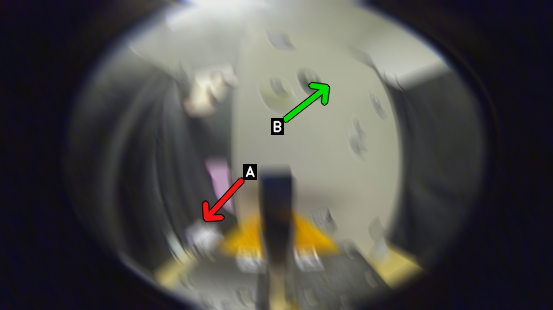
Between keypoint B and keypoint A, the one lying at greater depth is keypoint A.
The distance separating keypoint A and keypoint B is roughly 80.1 cm.
